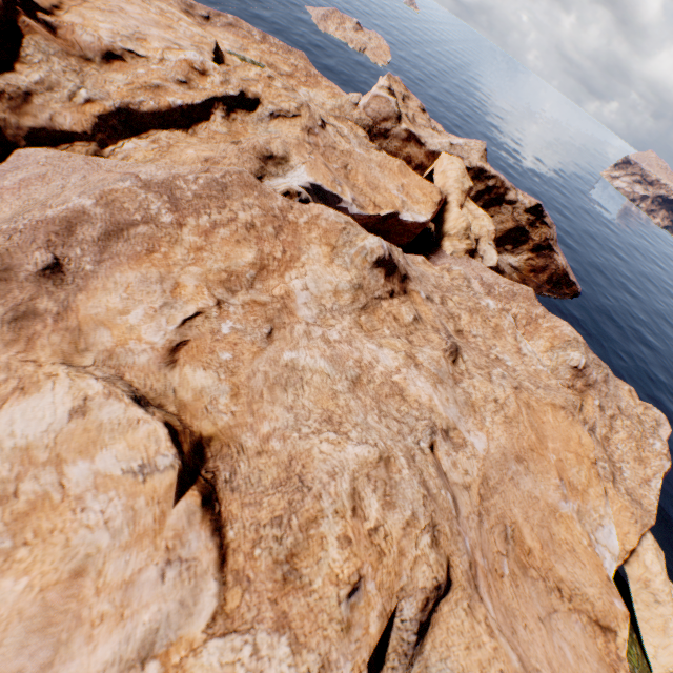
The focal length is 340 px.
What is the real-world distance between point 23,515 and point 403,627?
13.3 meters

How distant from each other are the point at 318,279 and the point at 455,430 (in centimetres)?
1283

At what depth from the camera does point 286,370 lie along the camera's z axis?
704 inches

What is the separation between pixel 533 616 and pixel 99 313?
24251 millimetres

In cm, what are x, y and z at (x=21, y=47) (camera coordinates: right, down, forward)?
(-2185, -2002, 2334)

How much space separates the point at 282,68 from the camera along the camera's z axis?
50250 millimetres

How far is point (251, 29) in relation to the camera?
50.4 m

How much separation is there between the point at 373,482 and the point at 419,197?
36.8m

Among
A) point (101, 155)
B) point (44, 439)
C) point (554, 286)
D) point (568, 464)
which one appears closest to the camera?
point (44, 439)

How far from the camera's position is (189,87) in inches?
1187

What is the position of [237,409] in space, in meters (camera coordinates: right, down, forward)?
(-4.55, 3.35, 15.42)

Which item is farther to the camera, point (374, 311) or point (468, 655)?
point (374, 311)

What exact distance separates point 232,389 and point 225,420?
1519 mm

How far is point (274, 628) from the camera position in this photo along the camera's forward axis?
10.8m

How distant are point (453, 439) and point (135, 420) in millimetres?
15846

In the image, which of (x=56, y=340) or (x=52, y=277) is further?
(x=52, y=277)

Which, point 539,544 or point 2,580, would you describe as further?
point 539,544

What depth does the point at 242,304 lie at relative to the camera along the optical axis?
755 inches

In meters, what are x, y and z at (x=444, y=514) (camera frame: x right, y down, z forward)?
(4.79, 7.93, 14.97)

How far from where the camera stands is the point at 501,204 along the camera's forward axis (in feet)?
189

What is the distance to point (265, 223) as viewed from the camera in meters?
22.8

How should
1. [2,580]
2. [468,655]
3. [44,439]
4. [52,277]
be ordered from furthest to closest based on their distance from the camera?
[52,277], [468,655], [44,439], [2,580]

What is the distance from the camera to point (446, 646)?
13.0 m
